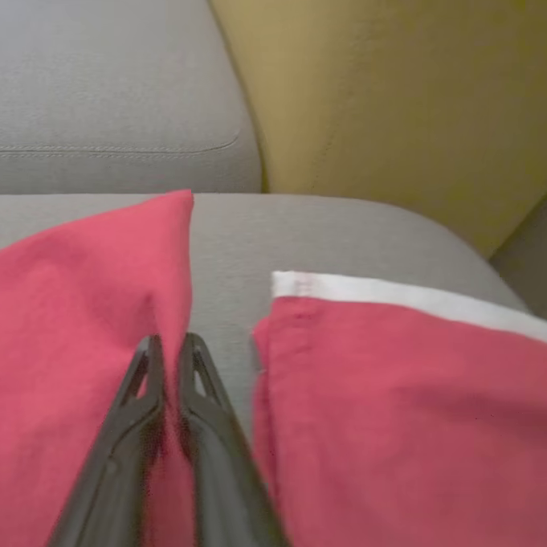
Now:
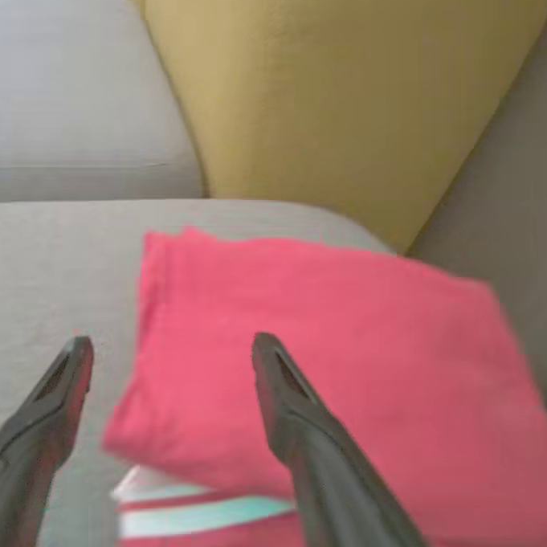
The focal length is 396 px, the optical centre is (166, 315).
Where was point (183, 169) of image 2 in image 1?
[241, 153]
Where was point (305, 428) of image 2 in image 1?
on the gripper
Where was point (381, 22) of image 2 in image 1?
out of view
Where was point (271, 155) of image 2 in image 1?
[349, 144]
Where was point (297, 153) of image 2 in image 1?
[382, 143]
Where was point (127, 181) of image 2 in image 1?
[177, 169]
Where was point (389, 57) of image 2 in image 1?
[514, 30]
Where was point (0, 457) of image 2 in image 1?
on the gripper
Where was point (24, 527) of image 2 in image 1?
on the gripper
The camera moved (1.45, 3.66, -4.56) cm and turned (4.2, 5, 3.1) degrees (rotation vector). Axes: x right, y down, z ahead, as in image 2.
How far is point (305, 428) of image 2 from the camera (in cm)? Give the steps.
In image 1: it moves with the camera, so can't triangulate
Estimated depth ≈ 7.8 cm
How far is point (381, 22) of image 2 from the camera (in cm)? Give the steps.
In image 1: out of view, so can't triangulate
Estimated depth ≈ 34.6 cm
